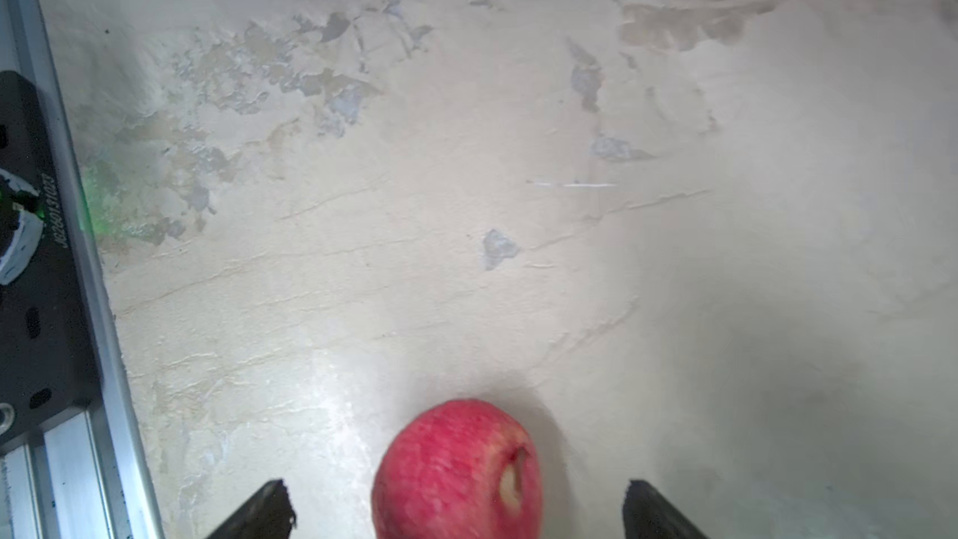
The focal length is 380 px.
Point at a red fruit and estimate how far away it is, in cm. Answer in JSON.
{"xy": [457, 487], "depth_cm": 10.0}
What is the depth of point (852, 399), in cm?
14.1
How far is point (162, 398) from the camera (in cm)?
17.0
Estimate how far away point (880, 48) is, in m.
0.174
